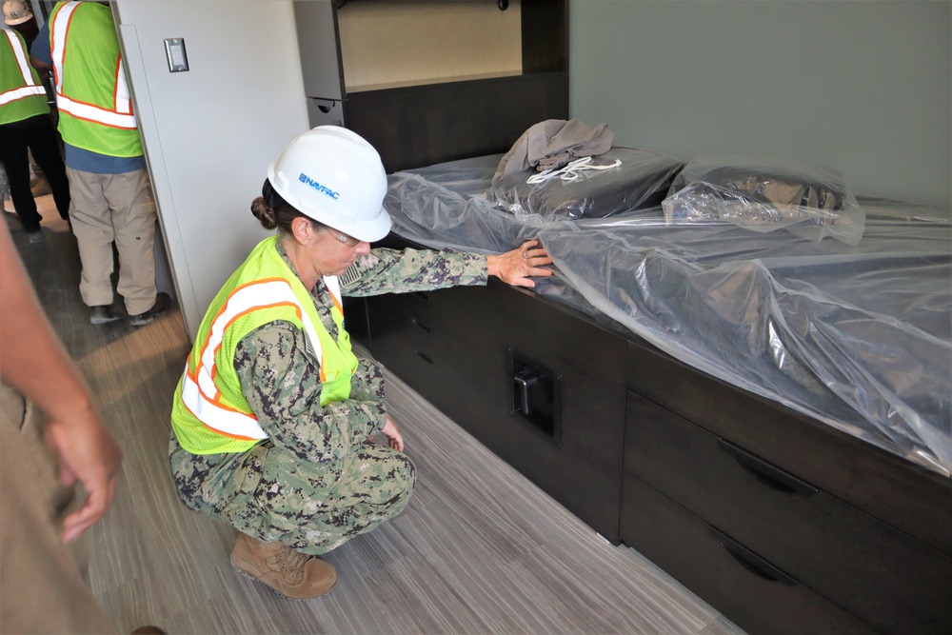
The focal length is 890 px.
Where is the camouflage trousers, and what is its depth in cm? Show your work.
Location: (297, 492)
Edges: (177, 486), (409, 496)
Span in the image = √((409 − 177)² + (496 − 486)²) = 232 px
Actual span ≈ 52.2 cm
Depth = focal length × actual span / span in the image = 890 × 52.2 / 232 = 200.2 cm
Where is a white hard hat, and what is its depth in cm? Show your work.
Location: (334, 181)
Edges: (287, 144), (389, 225)
Span in the image = √((389 − 287)² + (225 − 144)²) = 130 px
Actual span ≈ 28.1 cm
Depth = focal length × actual span / span in the image = 890 × 28.1 / 130 = 192.4 cm
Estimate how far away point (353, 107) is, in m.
2.823
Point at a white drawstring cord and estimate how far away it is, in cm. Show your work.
Location: (570, 170)
Edges: (525, 180), (620, 160)
Span in the image = √((620 − 525)² + (180 − 160)²) = 97 px
Actual span ≈ 26.2 cm
Depth = focal length × actual span / span in the image = 890 × 26.2 / 97 = 240.4 cm
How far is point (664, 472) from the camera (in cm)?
196.6
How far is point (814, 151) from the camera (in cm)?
245.2
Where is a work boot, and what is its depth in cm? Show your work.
Location: (283, 568)
Edges: (231, 549), (333, 586)
Span in the image = √((333 − 231)² + (586 − 549)²) = 109 px
Actual span ≈ 25.4 cm
Depth = focal length × actual span / span in the image = 890 × 25.4 / 109 = 207.4 cm
